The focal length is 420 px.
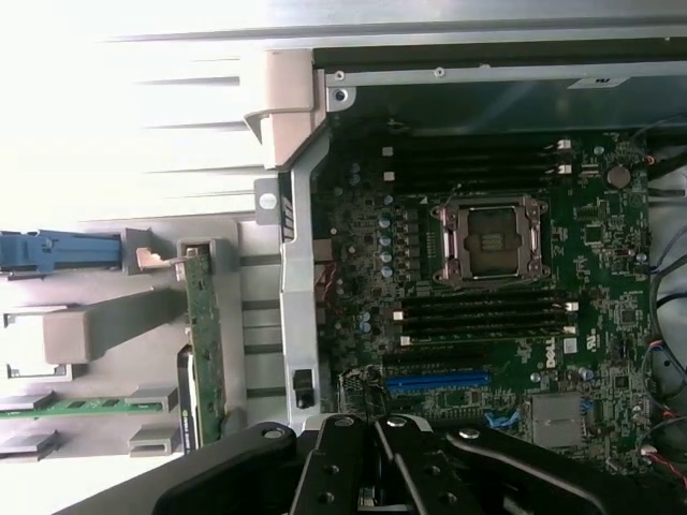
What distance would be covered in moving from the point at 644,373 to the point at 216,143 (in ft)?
1.41

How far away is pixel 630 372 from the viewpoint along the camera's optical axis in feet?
1.22

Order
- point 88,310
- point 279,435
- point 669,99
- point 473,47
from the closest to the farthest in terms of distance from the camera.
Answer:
point 279,435 → point 473,47 → point 88,310 → point 669,99

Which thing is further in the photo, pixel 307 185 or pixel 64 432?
pixel 64 432

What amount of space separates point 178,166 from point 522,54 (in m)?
0.29

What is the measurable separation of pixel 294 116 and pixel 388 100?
6.6cm

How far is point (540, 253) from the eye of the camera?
361 millimetres

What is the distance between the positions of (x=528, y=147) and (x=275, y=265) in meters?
0.24

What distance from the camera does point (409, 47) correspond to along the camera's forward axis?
0.21m

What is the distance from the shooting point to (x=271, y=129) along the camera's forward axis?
0.21m

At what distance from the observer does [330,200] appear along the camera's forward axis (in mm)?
356

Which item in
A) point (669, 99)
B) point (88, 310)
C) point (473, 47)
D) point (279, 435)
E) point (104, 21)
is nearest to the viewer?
point (279, 435)

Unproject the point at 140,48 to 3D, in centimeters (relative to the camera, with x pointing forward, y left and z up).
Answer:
(36.9, 17.9, 18.9)

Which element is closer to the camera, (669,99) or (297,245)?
(297,245)

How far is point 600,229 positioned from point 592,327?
87 mm

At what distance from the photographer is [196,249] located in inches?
12.64

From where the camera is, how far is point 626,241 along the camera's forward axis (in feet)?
1.21

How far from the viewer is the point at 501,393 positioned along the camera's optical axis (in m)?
0.37

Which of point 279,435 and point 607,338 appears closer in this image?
point 279,435

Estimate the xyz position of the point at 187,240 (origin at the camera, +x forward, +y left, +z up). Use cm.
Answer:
(33.0, 12.1, 1.7)

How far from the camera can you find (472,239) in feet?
1.18

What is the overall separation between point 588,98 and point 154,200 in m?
0.35

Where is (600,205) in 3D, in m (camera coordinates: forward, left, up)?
(0.365, -0.225, 0.050)
